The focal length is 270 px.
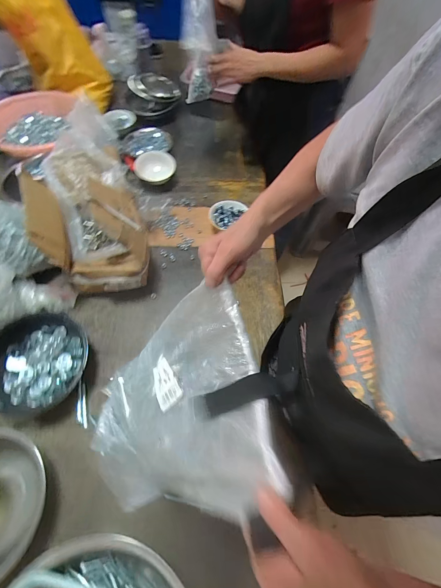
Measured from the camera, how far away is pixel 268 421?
30.1 centimetres

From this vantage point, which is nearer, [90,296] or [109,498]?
[109,498]

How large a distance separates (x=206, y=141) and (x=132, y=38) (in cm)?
52.0

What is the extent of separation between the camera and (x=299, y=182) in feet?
1.226

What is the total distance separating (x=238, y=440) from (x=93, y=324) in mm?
533

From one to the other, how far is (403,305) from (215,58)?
73.0 cm

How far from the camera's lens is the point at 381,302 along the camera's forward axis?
21.8cm

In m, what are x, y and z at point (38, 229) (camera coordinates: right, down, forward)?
(-0.384, -0.137, 0.572)

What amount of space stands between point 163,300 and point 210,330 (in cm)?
40.7

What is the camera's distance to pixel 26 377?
0.619m

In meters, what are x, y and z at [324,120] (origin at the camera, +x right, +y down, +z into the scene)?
(0.408, -0.680, 1.059)

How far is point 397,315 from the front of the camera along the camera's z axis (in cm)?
20.5

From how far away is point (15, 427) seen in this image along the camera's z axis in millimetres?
562

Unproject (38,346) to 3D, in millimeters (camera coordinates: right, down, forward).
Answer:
(-436, 127, 649)

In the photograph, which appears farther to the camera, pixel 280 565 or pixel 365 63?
pixel 365 63

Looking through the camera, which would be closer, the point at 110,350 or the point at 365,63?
the point at 110,350

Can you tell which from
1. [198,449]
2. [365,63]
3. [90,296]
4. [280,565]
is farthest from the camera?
[365,63]

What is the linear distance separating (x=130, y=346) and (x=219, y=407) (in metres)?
0.427

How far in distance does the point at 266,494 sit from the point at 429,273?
22.4cm

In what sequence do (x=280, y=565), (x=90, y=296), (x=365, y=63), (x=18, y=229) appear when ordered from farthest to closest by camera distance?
(x=365, y=63) → (x=90, y=296) → (x=18, y=229) → (x=280, y=565)

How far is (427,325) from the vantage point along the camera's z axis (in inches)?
7.18

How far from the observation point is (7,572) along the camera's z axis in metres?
0.443

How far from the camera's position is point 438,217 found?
178mm
